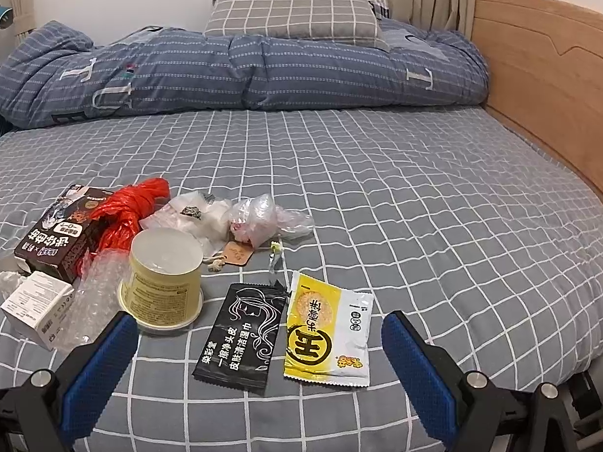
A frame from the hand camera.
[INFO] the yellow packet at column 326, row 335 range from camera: 261 mm
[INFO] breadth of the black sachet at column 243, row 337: 60 mm
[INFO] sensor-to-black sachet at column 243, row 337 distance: 261 mm
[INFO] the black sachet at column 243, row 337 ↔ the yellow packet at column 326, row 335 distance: 76 mm
